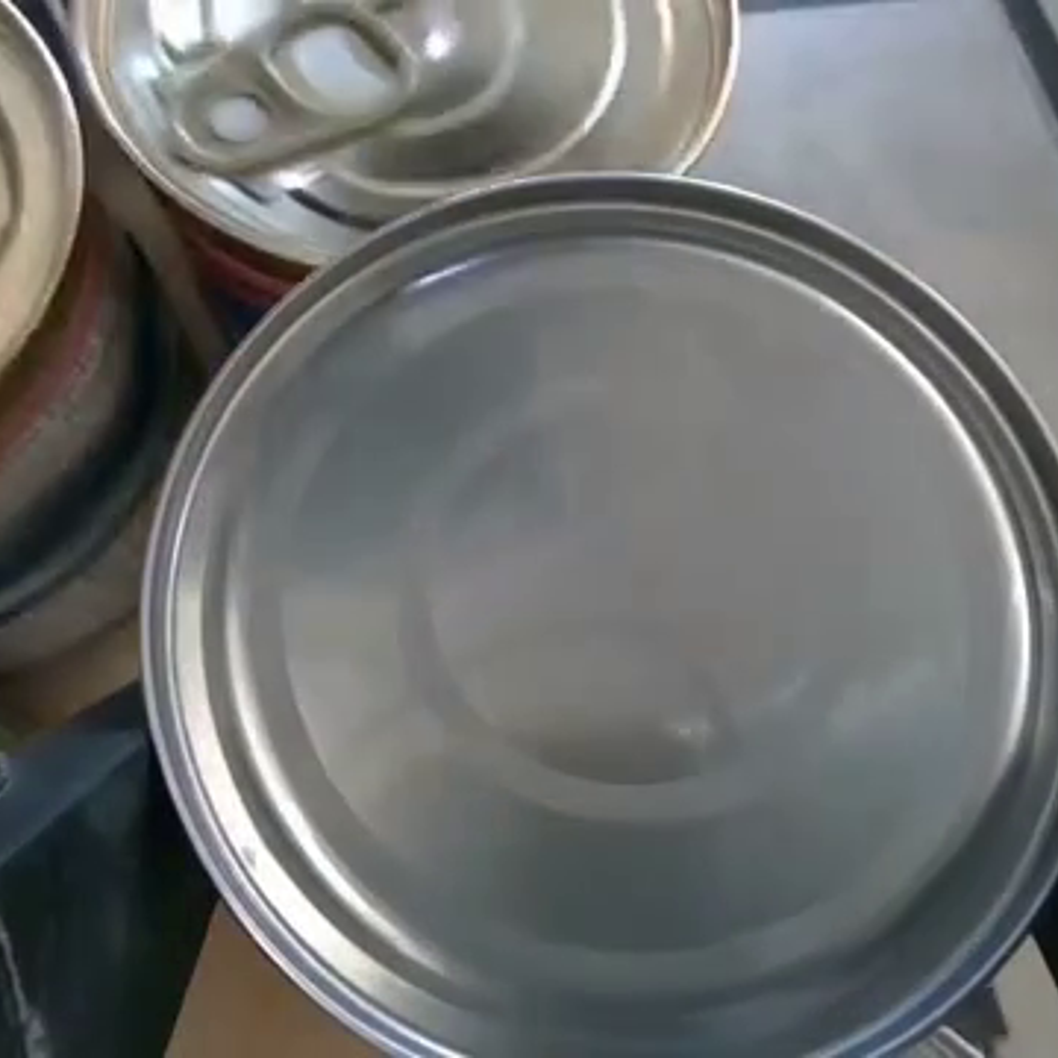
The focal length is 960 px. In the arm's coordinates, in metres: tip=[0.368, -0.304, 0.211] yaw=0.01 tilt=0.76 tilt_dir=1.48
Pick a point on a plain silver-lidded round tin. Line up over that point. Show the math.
Plain silver-lidded round tin: pixel (624, 601)
Spot straight below the gripper: (628, 693)
Offset right in the picture ≈ -0.005 m
Offset up in the picture ≈ 0.001 m
Picture right, in the arm's axes = (cos(yaw), sin(yaw)) = (cos(0.01), sin(0.01)) = (1.000, 0.010)
Picture up, in the arm's axes = (-sin(yaw), cos(yaw)) = (-0.010, 1.000)
Move = offset right × picture right + offset up × picture up = -0.005 × (1.000, 0.010) + 0.001 × (-0.010, 1.000) = (-0.005, 0.001) m
New position = tip + move = (0.368, -0.304) + (-0.005, 0.001) = (0.363, -0.303) m
Distance to move = √((-0.005)² + 0.001²) = 0.005 m
Already lined up (within 0.02 m)? 0.005 < 0.02, so yes
